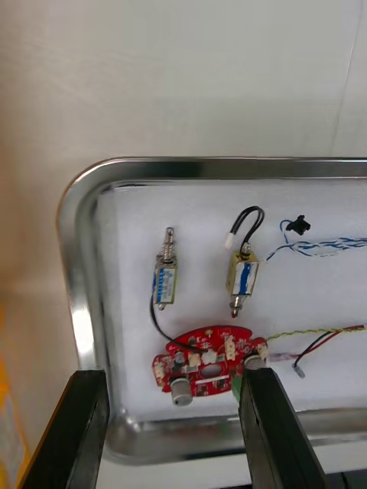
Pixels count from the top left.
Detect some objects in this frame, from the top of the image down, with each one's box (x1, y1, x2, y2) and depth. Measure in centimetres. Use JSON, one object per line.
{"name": "silver metal tray", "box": [57, 157, 367, 465], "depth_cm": 25.6}
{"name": "small metal solenoid", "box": [226, 206, 265, 318], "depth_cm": 20.0}
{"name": "black wire connector", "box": [286, 215, 311, 235], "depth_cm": 20.3}
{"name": "blue white twisted wire", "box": [266, 220, 367, 261], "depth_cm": 21.7}
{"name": "small metal solenoid", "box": [154, 227, 178, 310], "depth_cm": 19.2}
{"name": "red circuit board", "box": [152, 325, 266, 397], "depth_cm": 24.6}
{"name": "yellow green twisted wire", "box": [267, 328, 362, 342], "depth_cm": 24.6}

